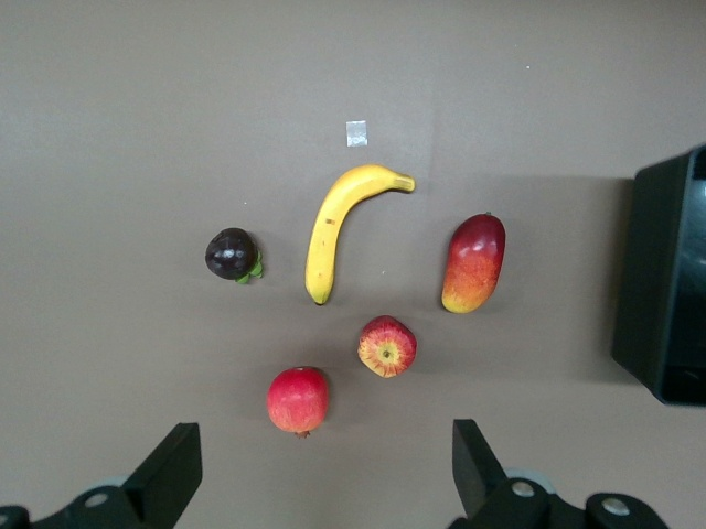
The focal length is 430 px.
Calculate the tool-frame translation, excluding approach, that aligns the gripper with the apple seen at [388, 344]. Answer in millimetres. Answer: right 47 millimetres and down 54 millimetres
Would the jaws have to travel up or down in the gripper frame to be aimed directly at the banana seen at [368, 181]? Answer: up
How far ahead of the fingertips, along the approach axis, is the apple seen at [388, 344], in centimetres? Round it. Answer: 33 centimetres
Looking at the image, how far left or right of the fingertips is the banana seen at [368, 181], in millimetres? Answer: right 24 millimetres
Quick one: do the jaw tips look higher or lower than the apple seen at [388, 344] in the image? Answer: lower
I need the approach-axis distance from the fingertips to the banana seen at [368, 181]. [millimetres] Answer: 343 millimetres
